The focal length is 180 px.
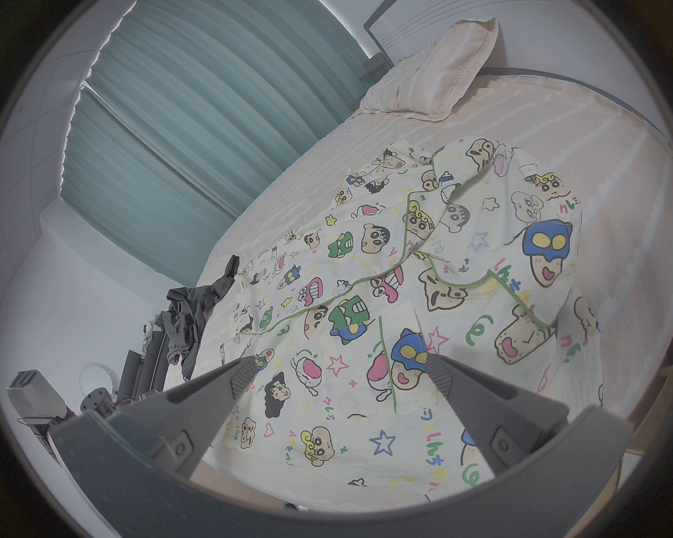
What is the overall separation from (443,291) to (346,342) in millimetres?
112

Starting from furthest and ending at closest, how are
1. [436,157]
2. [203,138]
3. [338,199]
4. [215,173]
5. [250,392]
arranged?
1. [215,173]
2. [203,138]
3. [338,199]
4. [250,392]
5. [436,157]

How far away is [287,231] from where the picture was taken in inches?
18.06

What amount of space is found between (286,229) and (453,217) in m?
0.394

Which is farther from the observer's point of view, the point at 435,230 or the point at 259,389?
the point at 259,389

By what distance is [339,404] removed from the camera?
0.153 metres

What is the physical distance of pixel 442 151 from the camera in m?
0.201

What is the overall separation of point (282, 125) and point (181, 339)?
4.991ft

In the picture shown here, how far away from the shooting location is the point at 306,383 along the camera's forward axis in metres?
0.188

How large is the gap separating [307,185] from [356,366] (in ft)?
1.876

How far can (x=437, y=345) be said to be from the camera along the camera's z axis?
12.3cm

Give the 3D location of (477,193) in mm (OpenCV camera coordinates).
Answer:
(170, -89, 172)

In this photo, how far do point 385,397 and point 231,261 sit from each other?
63.0 cm

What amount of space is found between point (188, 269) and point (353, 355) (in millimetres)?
2713

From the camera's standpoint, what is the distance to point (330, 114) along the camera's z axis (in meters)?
1.154

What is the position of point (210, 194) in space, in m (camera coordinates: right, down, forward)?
(-1.155, -0.682, 1.399)

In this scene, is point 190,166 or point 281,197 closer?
point 281,197

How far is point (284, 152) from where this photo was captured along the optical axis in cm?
130.5

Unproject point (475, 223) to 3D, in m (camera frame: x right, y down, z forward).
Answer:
(0.151, -0.048, 0.162)

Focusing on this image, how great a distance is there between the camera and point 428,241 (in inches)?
7.46

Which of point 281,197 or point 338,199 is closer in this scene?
point 338,199

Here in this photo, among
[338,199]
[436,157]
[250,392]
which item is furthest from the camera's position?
[338,199]

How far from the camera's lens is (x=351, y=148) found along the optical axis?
0.524m
